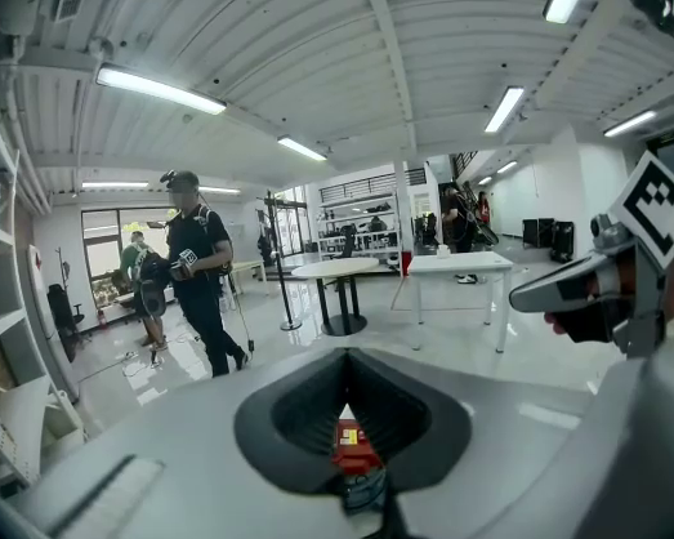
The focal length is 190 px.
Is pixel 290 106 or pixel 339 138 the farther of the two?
pixel 339 138

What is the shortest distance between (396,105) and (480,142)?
2.444 metres

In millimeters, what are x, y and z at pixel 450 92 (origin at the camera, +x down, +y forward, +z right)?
(-2264, 1702, 1440)

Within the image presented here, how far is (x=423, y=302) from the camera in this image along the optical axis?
96.87 inches

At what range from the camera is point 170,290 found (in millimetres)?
3999

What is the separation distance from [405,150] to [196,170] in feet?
13.932

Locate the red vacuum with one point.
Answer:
[351,440]

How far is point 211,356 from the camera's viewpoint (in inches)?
51.38

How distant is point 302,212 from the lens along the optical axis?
5616mm

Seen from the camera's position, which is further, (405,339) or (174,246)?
(405,339)

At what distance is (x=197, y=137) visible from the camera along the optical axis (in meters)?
2.100

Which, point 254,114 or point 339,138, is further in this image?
point 339,138

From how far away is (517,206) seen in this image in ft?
13.470

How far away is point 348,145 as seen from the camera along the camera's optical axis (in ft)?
10.919

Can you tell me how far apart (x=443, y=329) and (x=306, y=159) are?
3.883 metres

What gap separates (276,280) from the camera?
5.172 meters

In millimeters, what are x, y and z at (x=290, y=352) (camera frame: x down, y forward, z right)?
(820, 1835, -458)

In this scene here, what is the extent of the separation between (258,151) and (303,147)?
1.080m
